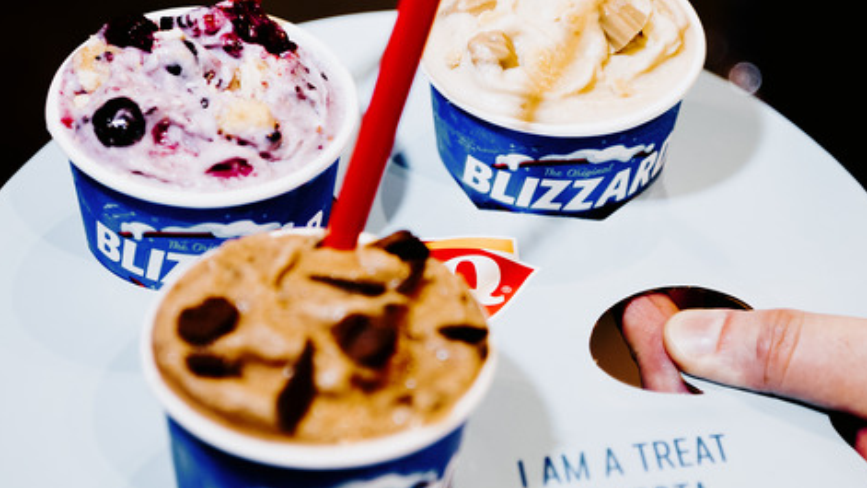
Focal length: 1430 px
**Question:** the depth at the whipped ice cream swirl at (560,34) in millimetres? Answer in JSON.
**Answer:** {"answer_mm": 442}

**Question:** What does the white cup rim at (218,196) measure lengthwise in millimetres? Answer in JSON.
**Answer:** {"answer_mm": 81}

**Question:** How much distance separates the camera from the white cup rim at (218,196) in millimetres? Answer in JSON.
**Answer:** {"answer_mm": 397}

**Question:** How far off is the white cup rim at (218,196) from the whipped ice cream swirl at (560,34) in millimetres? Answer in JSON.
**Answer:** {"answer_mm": 121}

